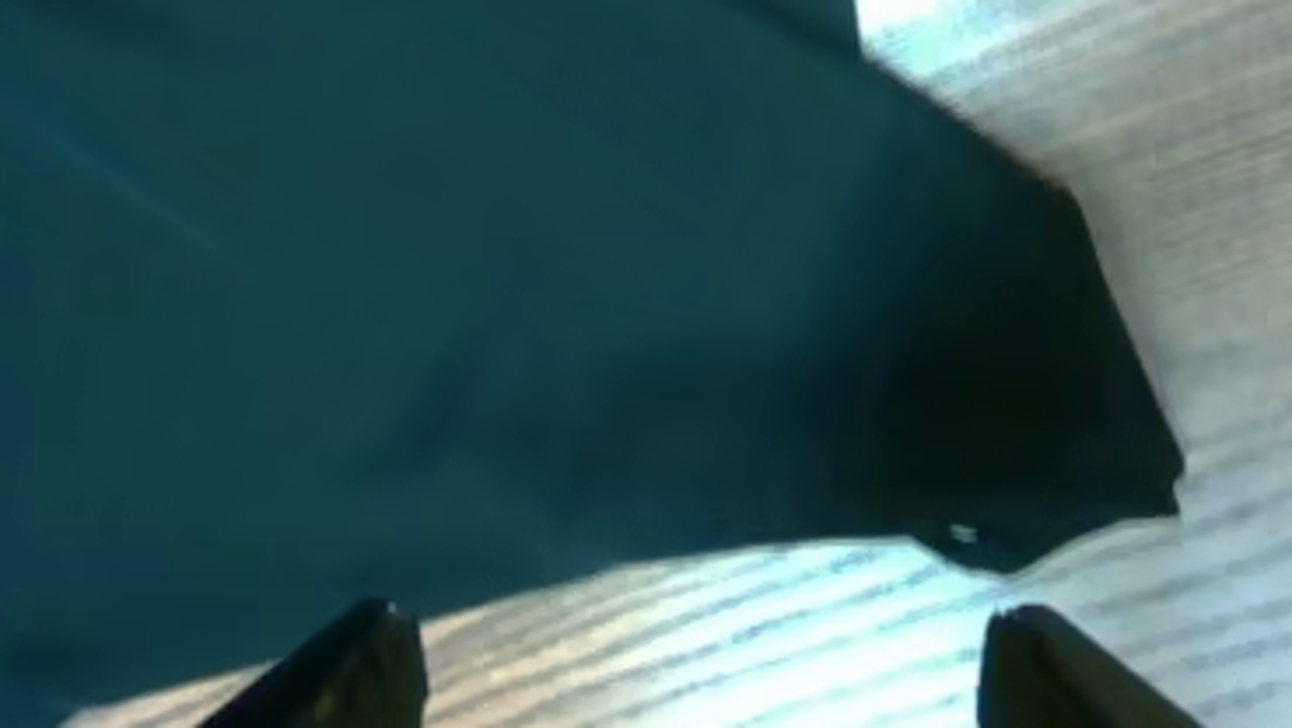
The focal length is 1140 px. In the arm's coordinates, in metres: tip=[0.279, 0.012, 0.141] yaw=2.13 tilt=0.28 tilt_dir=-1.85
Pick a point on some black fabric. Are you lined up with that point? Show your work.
Black fabric: at (281, 215)
Where the gripper would land: (837, 263)
Gap right in the picture ≈ -0.128 m
Gap up in the picture ≈ 0.005 m
Picture right, in the arm's axes = (cos(yaw), sin(yaw)) = (cos(2.13), sin(2.13)) = (-0.531, 0.848)
Picture up, in the arm's axes = (-sin(yaw), cos(yaw)) = (-0.848, -0.531)
Move = gap right * picture right + gap up * picture up = -0.128 * (-0.531, 0.848) + 0.005 * (-0.848, -0.531) = (0.064, -0.111) m
New position = tip + move = (0.279, 0.012) + (0.064, -0.111) = (0.343, -0.099) m
Length of the move = sqrt(0.064^2 + (-0.111)^2) = 0.128 m
Lined up (within 0.02 m)? 0.128 >= 0.02, so no
